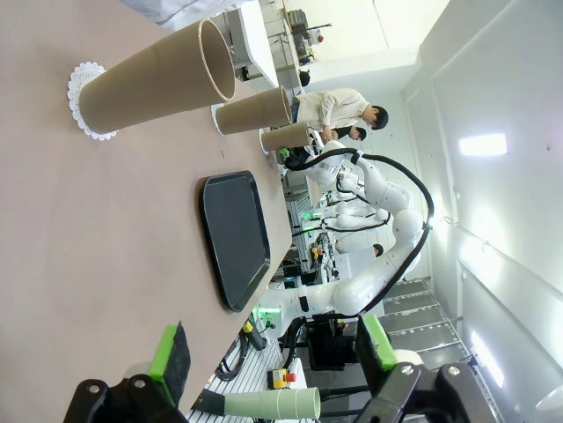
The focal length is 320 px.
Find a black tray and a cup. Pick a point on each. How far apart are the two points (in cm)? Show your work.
Black tray: at (230, 204), depth ≈ 69.2 cm
Cup: at (182, 74), depth ≈ 24.7 cm
Gap across the image ≈ 9.6 cm
Depth gap = 69.2 - 24.7 = 44.5 cm
Straight-line distance = √(gap across the image² + depth gap²) = √(9.6² + 44.5²) = 45.5 cm
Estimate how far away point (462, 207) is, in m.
3.417
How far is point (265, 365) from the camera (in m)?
1.120
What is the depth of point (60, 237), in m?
0.246
